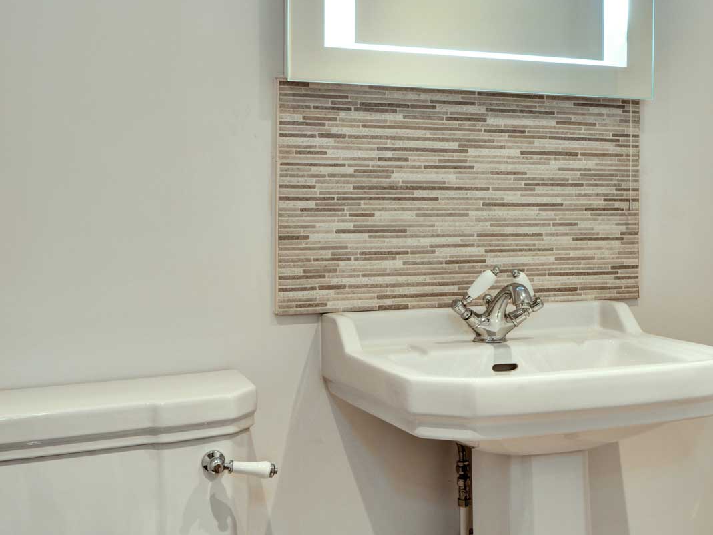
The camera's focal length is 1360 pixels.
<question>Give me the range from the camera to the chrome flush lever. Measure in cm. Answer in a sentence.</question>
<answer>It's roughly 180 cm from the lens.</answer>
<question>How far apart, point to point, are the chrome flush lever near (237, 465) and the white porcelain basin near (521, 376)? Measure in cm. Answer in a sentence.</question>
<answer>I'd say 40 cm.</answer>
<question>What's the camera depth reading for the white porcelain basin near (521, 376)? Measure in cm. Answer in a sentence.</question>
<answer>It's 172 cm away.</answer>
